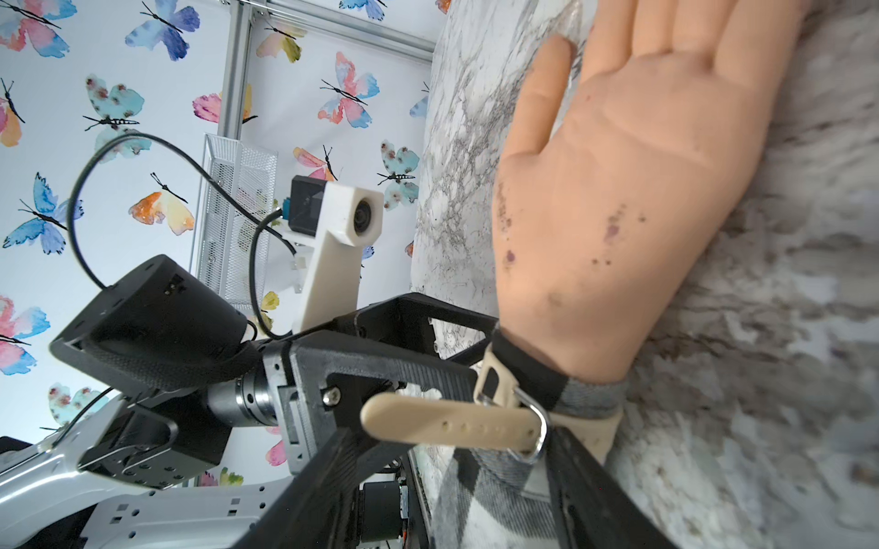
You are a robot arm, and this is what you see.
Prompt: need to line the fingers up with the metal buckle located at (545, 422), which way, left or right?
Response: right

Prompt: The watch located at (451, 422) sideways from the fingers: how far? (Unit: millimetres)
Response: Something like 2 mm to the right.

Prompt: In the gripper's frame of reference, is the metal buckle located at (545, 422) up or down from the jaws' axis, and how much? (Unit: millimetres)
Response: Jog 11 mm up.

